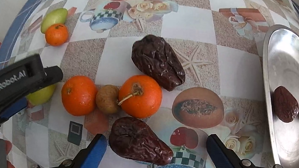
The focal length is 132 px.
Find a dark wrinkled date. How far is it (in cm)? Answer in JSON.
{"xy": [138, 140], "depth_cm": 9.2}
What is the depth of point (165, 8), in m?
0.142
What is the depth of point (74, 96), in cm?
9.7
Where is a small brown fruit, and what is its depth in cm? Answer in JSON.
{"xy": [107, 98], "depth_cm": 10.4}
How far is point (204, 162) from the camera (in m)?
0.109
